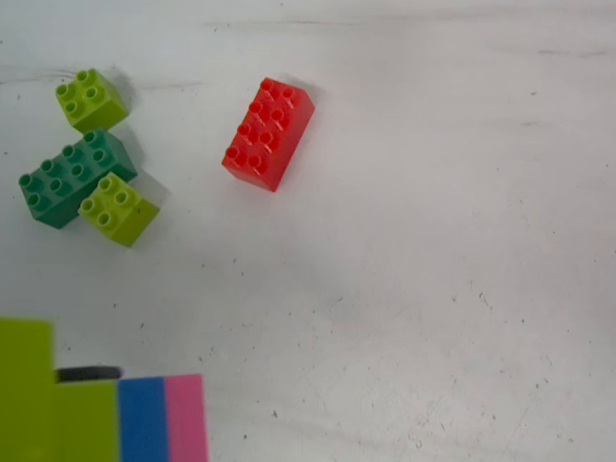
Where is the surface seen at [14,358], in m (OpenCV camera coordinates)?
(-0.070, 0.031, 0.142)

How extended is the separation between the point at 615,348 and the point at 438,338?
0.331 ft

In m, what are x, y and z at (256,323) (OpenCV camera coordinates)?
(-0.028, 0.055, 0.312)

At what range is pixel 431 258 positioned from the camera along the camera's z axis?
285 millimetres

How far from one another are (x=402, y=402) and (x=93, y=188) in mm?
247

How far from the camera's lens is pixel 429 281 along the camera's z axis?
281mm

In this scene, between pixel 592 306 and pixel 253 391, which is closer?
pixel 592 306

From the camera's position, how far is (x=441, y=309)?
0.897 ft

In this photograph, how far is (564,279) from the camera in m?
0.253

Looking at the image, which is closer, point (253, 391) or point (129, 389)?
point (129, 389)

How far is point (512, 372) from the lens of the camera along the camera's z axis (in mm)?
248

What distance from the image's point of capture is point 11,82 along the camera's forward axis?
445 millimetres

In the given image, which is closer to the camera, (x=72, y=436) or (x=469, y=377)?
(x=72, y=436)

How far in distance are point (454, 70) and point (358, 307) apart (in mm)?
165

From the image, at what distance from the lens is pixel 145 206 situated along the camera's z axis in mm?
354

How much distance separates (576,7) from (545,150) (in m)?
0.107

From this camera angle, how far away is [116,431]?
162 millimetres
